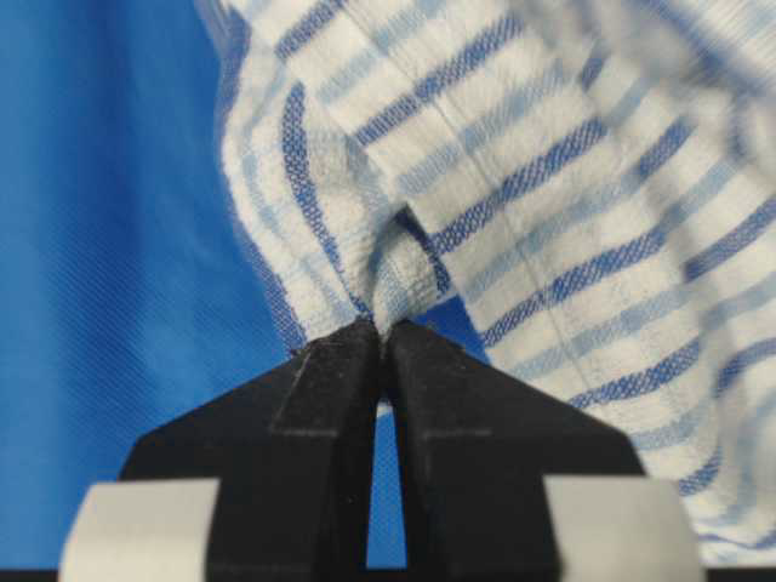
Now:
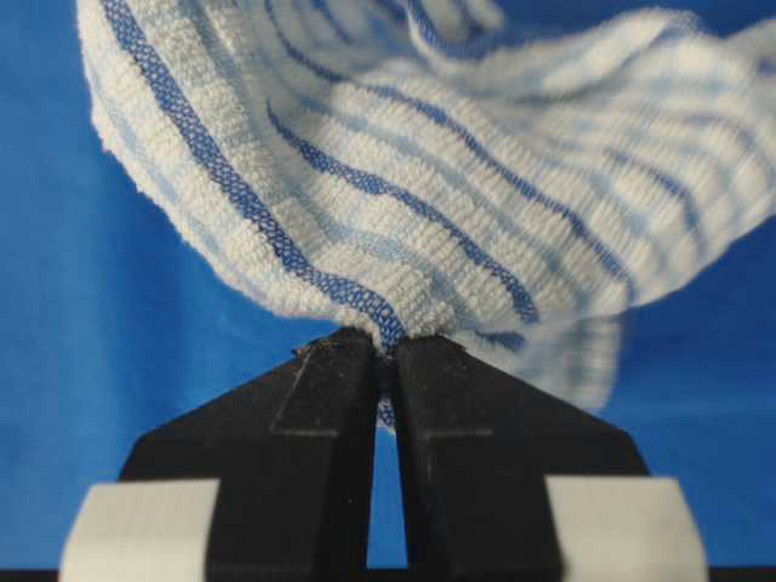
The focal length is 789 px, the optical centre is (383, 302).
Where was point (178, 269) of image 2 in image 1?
[135, 179]
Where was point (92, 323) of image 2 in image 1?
[28, 240]
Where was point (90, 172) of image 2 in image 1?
[28, 53]
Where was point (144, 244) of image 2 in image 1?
[94, 145]
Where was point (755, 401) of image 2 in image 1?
out of view
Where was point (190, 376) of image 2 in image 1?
[146, 311]
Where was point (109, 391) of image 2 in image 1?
[47, 324]
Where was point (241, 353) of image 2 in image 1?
[210, 285]
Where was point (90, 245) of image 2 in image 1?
[26, 144]
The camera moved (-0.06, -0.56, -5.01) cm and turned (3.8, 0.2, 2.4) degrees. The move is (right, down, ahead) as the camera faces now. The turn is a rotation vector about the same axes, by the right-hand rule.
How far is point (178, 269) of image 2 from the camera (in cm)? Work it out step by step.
In image 1: (135, 179)
Lens distortion: small
Corrected for the turn = (135, 179) rotated by (-3.8, -0.2, -2.4) degrees = (130, 242)
Disparity in x = 130 − 178 = -48 px
Pixels from centre = 130 − 383 = -253 px
Depth = (focal length × move right − pixels from centre × move ahead) / disparity = (789 × (-0.06) − (-253) × (-5.01)) / (-48) = (-47.34 − 1267.53) / (-48) = -1314.87 / (-48) = 27.4 cm
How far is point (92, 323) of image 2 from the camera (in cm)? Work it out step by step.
In image 1: (28, 240)
Lens distortion: small
Corrected for the turn = (28, 240) rotated by (-3.8, -0.2, -2.4) degrees = (24, 307)
Disparity in x = 24 − 92 = -68 px
Pixels from centre = 24 − 383 = -359 px
Depth = (focal length × move right − pixels from centre × move ahead) / disparity = (789 × (-0.06) − (-359) × (-5.01)) / (-68) = (-47.34 − 1798.59) / (-68) = -1845.93 / (-68) = 27.1 cm
